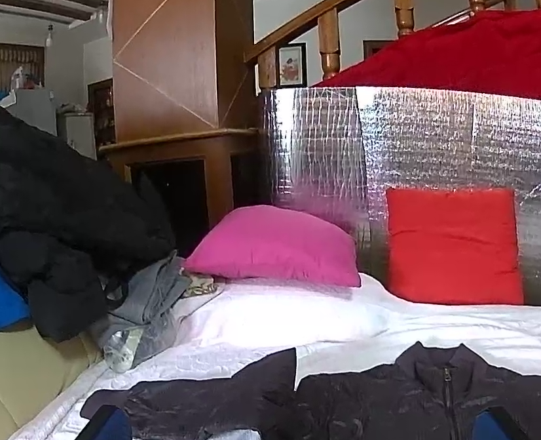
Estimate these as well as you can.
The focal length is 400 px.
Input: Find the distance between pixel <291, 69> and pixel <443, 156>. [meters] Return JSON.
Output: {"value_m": 3.61}
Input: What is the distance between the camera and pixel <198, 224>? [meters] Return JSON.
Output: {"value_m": 1.16}
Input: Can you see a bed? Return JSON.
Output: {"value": true}
